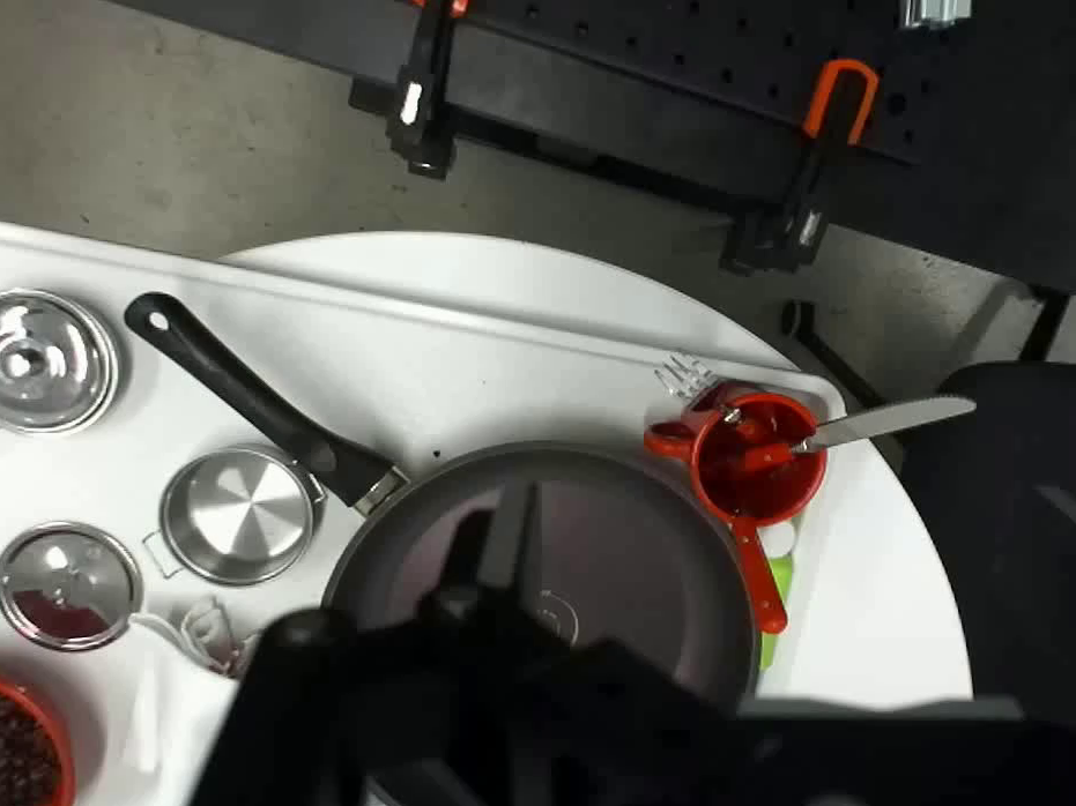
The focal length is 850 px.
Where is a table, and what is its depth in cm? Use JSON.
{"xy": [896, 622], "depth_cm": 66.5}
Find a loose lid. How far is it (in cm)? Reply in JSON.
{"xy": [67, 586], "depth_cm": 60.0}
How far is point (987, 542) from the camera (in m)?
0.858
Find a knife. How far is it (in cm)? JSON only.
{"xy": [902, 418], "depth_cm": 55.6}
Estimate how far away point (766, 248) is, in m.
0.485
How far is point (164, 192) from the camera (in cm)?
125.1
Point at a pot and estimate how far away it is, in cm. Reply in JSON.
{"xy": [238, 513], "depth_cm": 59.2}
